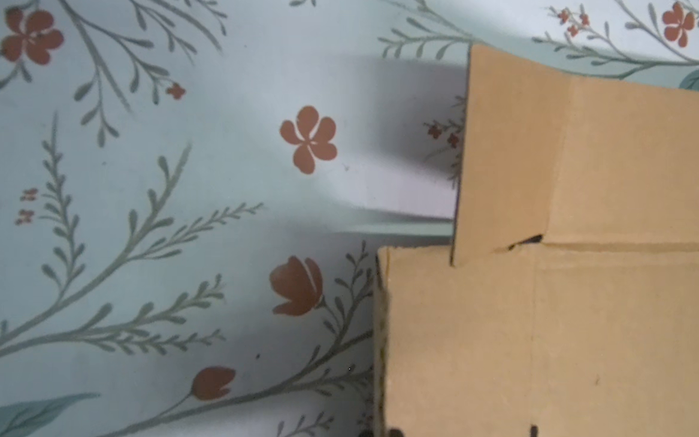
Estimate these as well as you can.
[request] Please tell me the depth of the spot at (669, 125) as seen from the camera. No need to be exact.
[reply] 5 inches
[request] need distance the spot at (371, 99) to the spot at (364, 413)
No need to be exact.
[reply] 3 inches
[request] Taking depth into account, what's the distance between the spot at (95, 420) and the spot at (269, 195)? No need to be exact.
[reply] 3 inches
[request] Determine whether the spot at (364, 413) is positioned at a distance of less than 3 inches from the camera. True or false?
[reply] false
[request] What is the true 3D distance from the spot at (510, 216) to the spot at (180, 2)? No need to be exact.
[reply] 4 inches
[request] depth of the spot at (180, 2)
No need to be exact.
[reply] 4 inches
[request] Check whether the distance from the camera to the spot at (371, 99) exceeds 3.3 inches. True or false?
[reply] true
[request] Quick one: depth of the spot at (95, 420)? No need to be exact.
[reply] 4 inches
